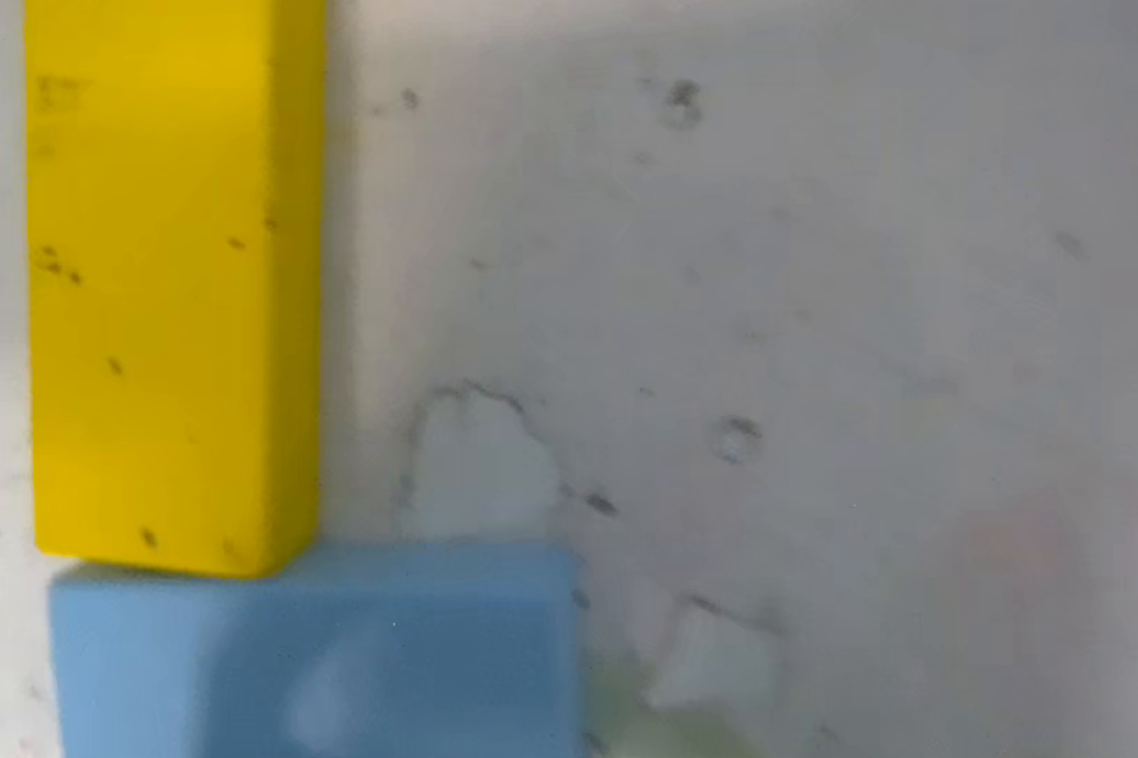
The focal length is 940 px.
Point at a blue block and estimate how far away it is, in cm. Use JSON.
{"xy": [351, 696], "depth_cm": 10.1}
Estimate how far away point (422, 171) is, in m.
0.109
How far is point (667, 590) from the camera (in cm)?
10.9
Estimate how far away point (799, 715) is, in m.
0.108
